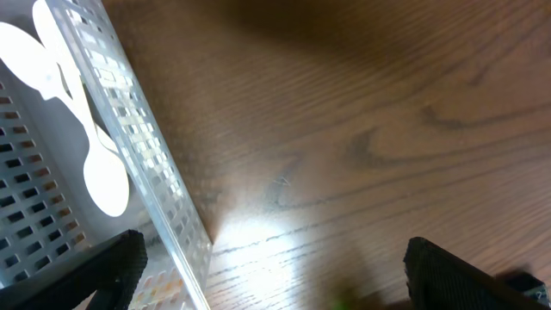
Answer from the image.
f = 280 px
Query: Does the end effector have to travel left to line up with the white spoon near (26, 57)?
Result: yes
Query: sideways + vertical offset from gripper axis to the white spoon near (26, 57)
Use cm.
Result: left: 20.6 cm, up: 4.9 cm
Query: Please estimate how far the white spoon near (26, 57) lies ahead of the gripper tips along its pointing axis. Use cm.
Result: about 16.9 cm
